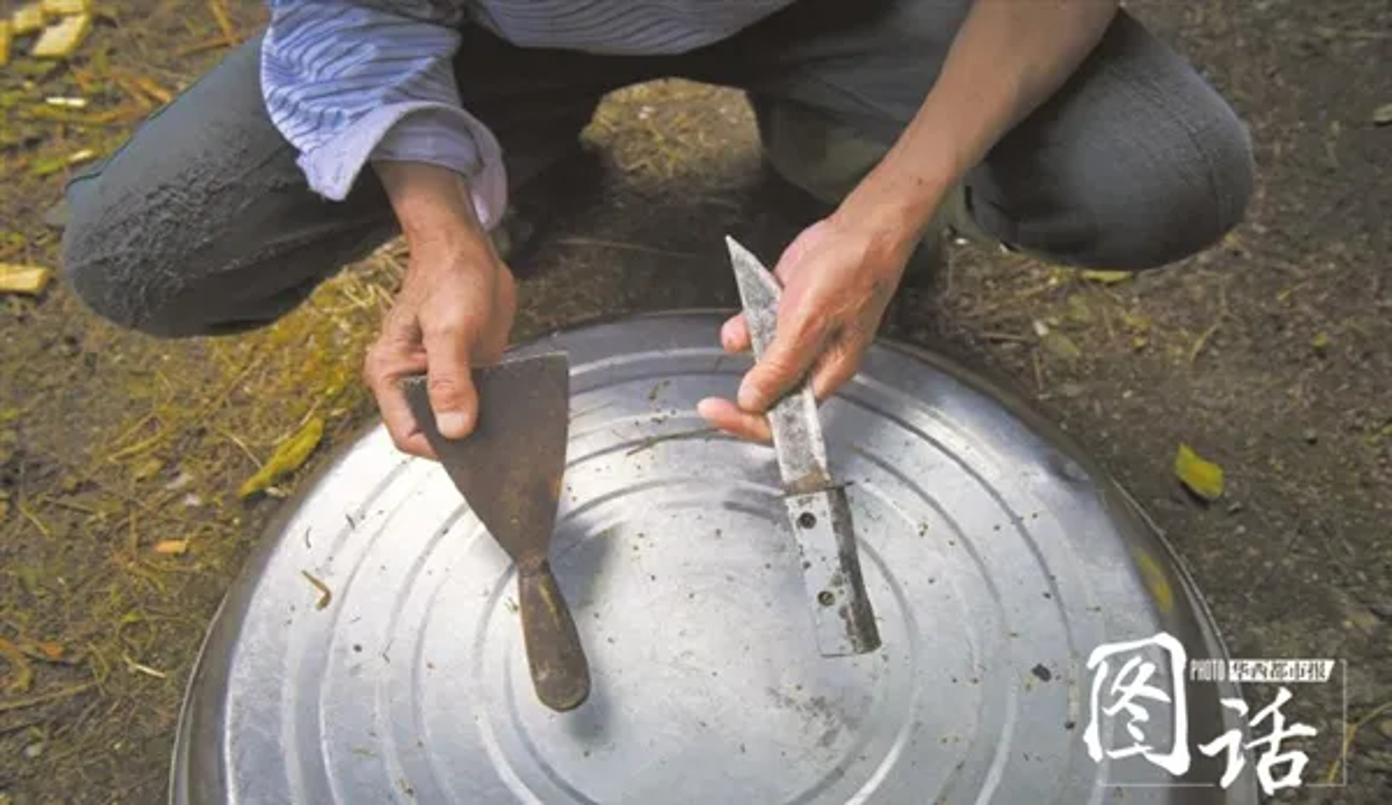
Edge to edge, how wide is the knife?
(A) 0.3 cm (B) 0.7 cm (C) 3.0 cm (D) 1.4 cm
Answer: (C) 3.0 cm
Which object is longer along its longest side, the shirt cuff or the knife?
(A) the knife (B) the shirt cuff
Answer: (A) the knife
What's the end-to-end length of the rusty trowel?
(A) 14.2 cm (B) 20.2 cm
Answer: (B) 20.2 cm
What's the camera depth reading for the shirt cuff?
(A) 119.4 cm (B) 61.0 cm (C) 15.9 cm (D) 31.2 cm
Answer: (A) 119.4 cm
